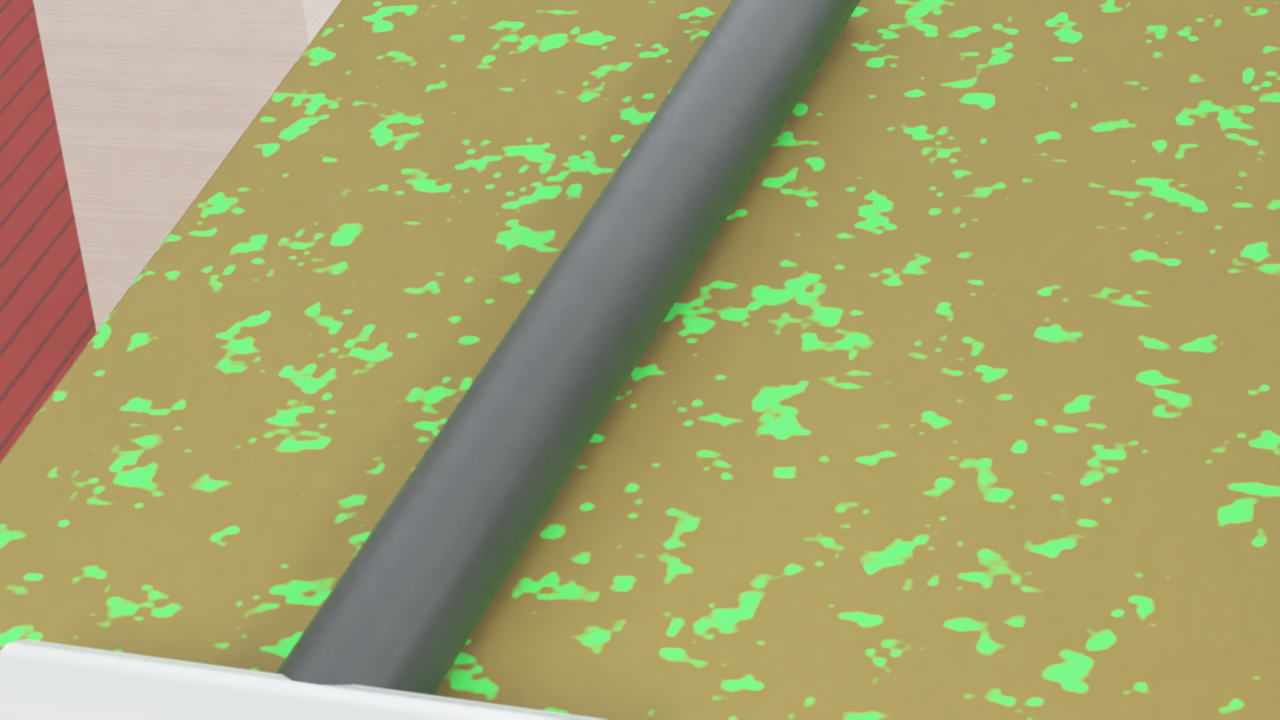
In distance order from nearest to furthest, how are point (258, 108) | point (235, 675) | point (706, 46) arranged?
point (235, 675) < point (706, 46) < point (258, 108)

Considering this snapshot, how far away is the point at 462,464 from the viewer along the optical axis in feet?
2.13

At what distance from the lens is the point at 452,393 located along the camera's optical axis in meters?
0.72

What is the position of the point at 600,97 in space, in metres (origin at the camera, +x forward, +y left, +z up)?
(0.823, 0.009, 0.060)

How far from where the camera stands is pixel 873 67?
82.4 centimetres

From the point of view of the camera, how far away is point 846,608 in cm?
64.6

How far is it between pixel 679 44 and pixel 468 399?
0.19 meters

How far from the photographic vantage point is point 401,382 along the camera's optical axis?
0.72m

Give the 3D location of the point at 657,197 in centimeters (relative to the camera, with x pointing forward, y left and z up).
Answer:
(73.0, -0.4, 3.3)

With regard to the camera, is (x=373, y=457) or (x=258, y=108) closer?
(x=373, y=457)

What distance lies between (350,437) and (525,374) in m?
0.05

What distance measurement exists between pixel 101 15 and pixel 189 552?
5.464 feet

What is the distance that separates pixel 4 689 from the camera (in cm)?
60.4

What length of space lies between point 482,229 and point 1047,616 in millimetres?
188

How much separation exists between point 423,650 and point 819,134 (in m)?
0.22

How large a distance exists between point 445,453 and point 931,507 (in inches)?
3.60

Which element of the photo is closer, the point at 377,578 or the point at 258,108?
the point at 377,578

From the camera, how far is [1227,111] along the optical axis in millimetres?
792

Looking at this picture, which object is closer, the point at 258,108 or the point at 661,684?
the point at 661,684

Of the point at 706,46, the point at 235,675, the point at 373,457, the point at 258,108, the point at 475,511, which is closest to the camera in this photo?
the point at 235,675

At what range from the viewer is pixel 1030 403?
0.70 m

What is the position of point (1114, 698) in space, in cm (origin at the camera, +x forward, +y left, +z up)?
(61.7, -8.1, -5.8)

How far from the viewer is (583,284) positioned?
0.70 m
